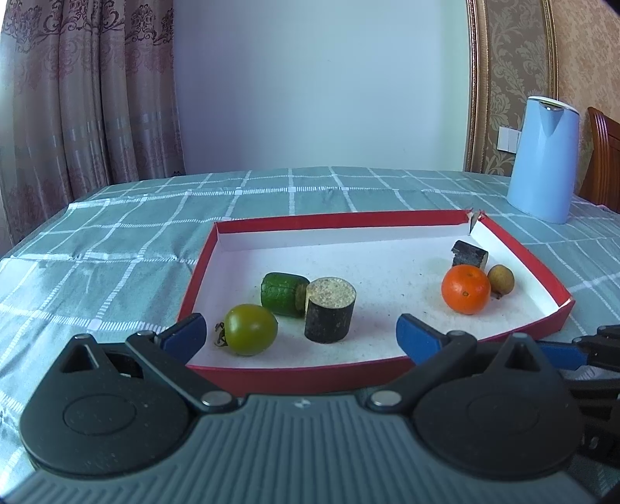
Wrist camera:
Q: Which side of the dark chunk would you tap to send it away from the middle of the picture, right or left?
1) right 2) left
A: 2
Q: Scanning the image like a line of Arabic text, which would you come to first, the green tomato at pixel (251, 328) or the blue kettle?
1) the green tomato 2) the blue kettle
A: 2
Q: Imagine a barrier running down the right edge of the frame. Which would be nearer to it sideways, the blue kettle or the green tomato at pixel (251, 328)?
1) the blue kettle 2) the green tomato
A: 1
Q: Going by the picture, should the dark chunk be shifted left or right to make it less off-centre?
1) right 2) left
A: 2
